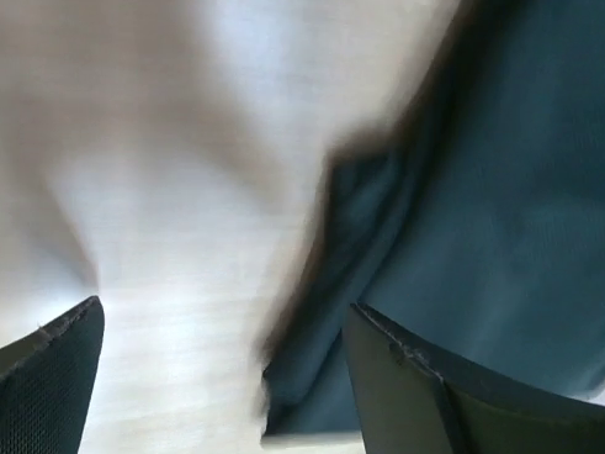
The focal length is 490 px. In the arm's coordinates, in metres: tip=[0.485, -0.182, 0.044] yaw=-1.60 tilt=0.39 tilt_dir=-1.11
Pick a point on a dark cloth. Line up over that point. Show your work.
Dark cloth: pixel (481, 235)
Where the gripper would land: (202, 254)
Error right in the image ~ 0.095 m
Error up in the image ~ 0.003 m
Image right, in the arm's axes = (cos(yaw), sin(yaw)) = (cos(-1.60), sin(-1.60)) = (-0.029, -1.000)
Image up, in the arm's axes = (-sin(yaw), cos(yaw)) = (1.000, -0.029)
Move = error right * image right + error up * image up = 0.095 * (-0.029, -1.000) + 0.003 * (1.000, -0.029) = (0.000, -0.095) m
New position = tip + move = (0.485, -0.182) + (0.000, -0.095) = (0.485, -0.277) m
Length of the move = sqrt(0.000**2 + (-0.095)**2) = 0.095 m
Already lined up (within 0.02 m)? 0.095 >= 0.02, so no
